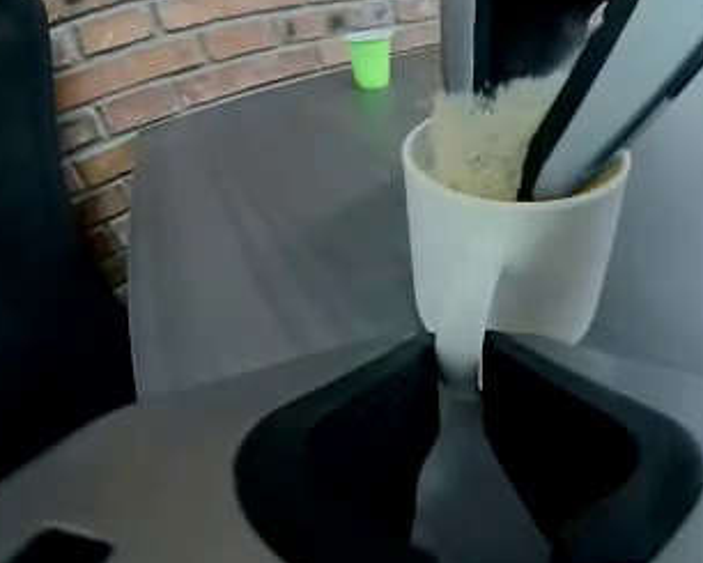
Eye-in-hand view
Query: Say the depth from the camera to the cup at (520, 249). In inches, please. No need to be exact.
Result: 4 in.
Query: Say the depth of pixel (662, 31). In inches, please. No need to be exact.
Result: 2 in.
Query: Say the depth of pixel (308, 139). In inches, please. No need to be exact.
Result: 15 in.
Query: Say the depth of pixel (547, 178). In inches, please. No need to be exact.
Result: 4 in.
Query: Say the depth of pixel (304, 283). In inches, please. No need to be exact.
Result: 9 in.
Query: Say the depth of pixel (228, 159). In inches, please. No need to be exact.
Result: 15 in.
